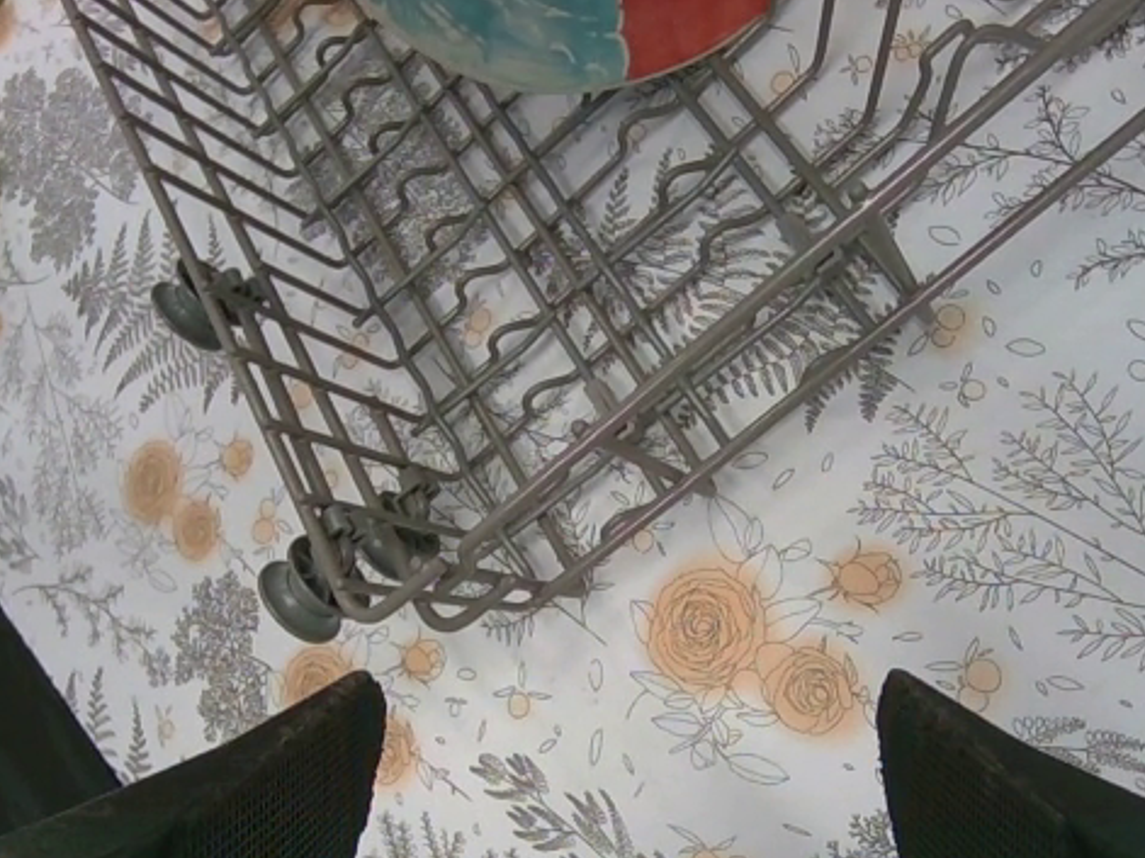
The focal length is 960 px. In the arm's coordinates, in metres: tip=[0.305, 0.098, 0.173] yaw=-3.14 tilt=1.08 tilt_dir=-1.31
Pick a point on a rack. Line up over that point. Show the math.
Rack: pixel (492, 365)
Where the gripper would land: (860, 703)
Offset right in the picture ≈ -0.134 m
Offset up in the picture ≈ 0.127 m
Picture right, in the arm's axes = (cos(yaw), sin(yaw)) = (cos(-3.14), sin(-3.14)) = (-1.000, -0.002)
Picture up, in the arm's axes = (-sin(yaw), cos(yaw)) = (0.002, -1.000)
Move = offset right · picture right + offset up · picture up = -0.134 · (-1.000, -0.002) + 0.127 · (0.002, -1.000) = (0.134, -0.127) m
New position = tip + move = (0.305, 0.098) + (0.134, -0.127) = (0.439, -0.029) m
Distance to move = √(0.134² + (-0.127)²) = 0.185 m
Lined up to begin with (within 0.02 m)? 0.185 ≥ 0.02, so no
